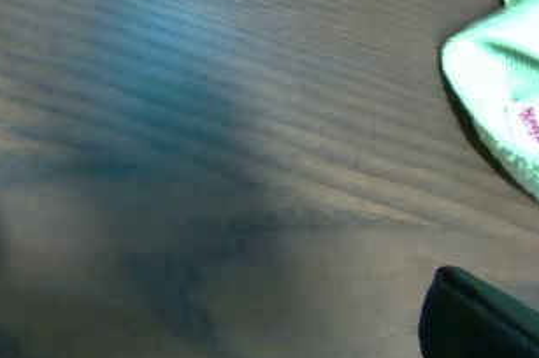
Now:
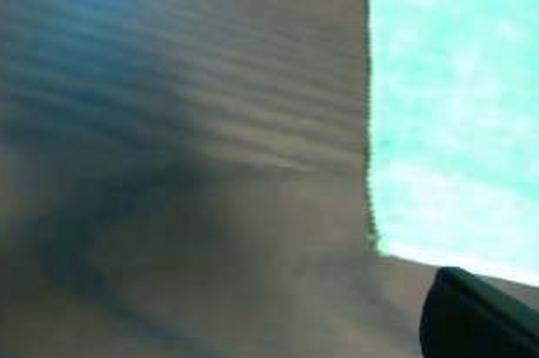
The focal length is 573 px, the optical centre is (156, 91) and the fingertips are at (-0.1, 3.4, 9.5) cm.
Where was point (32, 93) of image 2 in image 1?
[143, 128]
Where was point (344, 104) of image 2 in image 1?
[460, 156]
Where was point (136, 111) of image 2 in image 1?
[245, 151]
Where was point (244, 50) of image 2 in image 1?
[355, 94]
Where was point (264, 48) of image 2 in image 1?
[375, 93]
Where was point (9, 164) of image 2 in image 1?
[118, 197]
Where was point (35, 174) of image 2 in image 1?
[143, 209]
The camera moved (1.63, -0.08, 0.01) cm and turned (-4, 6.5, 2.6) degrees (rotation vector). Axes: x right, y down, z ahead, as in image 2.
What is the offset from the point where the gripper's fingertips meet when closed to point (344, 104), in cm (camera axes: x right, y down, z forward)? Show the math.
In image 1: (460, 156)
Lens distortion: small
Corrected for the turn = (460, 156) rotated by (4, -6.5, -2.6) degrees = (382, 102)
Parallax in x = 382 - 344 = 38 px
Pixels from centre = 382 - 156 = 226 px
Depth = (focal length * move right - pixels from centre * move ahead) / parallax = (573 * 1.63 - 226 * 0.01) / 38 = (933.99 - 2.26) / 38 = 931.73 / 38 = 24.5 cm
Right of the camera = (x - centre x) * depth / focal length = (344 - 156) * 24.5 / 573 = 8.0 cm
Down from the camera = (y - centre y) * depth / focal length = (104 - 91) * 24.5 / 573 = 0.6 cm
From the fingertips = (right, down, depth) - fingertips = (8.0, 0.6, 24.5) - (-0.1, 3.4, 9.5) = (8.1, -2.8, 15.0) cm
Between the fingers? no
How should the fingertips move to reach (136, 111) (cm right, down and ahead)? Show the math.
In image 1: (245, 151)
Lens distortion: small
Corrected for the turn = (245, 151) rotated by (4, -6.5, -2.6) degrees = (181, 108)
Parallax in x = 181 - 136 = 45 px
Pixels from centre = 181 - 156 = 25 px
Depth = (focal length * move right - pixels from centre * move ahead) / parallax = (573 * 1.63 - 25 * 0.01) / 45 = (933.99 - 0.25) / 45 = 933.74 / 45 = 20.7 cm
Right of the camera = (x - centre x) * depth / focal length = (136 - 156) * 20.7 / 573 = -0.7 cm
Down from the camera = (y - centre y) * depth / focal length = (111 - 91) * 20.7 / 573 = 0.7 cm
From the fingertips = (right, down, depth) - fingertips = (-0.7, 0.7, 20.7) - (-0.1, 3.4, 9.5) = (-0.6, -2.7, 11.2) cm
Between the fingers? no
